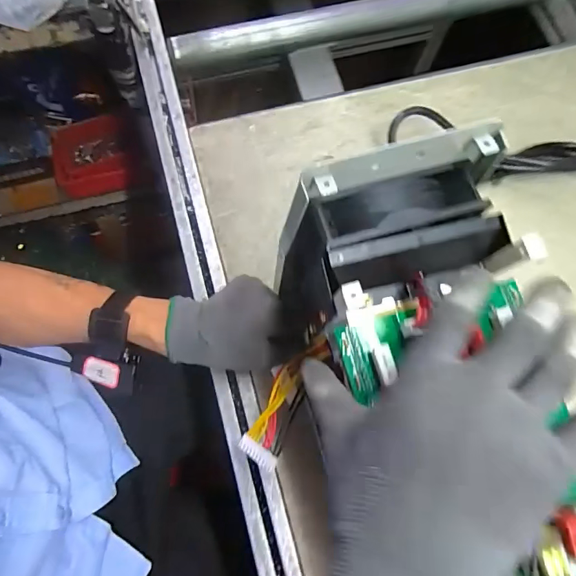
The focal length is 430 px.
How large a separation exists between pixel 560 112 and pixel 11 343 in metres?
0.72

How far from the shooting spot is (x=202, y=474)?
1.964 feet

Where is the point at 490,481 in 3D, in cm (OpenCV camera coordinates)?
(8.2, 7.9, 17.6)

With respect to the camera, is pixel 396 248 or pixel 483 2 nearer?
pixel 396 248

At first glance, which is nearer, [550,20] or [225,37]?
[225,37]

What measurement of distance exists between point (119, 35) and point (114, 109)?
0.40 meters

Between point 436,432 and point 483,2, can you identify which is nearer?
point 436,432

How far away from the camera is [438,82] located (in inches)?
22.88

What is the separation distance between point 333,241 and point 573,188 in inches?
17.19

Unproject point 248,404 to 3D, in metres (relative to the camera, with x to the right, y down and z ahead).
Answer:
(-0.042, 0.122, 0.441)

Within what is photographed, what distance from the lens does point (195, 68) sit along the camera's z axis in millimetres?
639

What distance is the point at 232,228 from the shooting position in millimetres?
506

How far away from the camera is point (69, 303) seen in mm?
389

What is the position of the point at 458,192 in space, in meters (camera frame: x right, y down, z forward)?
(0.115, -0.065, 0.299)

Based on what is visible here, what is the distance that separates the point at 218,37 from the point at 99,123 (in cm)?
41.7

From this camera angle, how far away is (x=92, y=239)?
3.508ft

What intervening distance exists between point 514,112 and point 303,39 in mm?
313

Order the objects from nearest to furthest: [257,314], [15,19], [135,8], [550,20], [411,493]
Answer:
[411,493], [257,314], [15,19], [135,8], [550,20]

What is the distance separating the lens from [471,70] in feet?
1.98

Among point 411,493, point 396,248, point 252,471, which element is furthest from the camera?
point 252,471

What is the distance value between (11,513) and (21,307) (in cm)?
17.4

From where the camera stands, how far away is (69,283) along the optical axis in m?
0.41

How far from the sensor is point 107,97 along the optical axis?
0.90m
